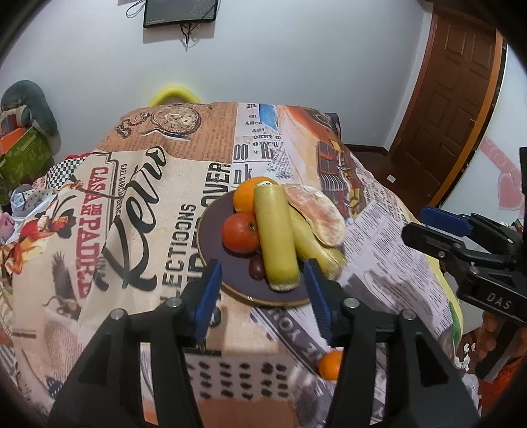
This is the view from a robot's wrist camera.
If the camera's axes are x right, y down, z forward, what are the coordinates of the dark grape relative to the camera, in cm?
-0.7, 6.0, 21.8
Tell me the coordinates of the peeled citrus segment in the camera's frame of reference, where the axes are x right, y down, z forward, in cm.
6.1, 0.2, 23.4
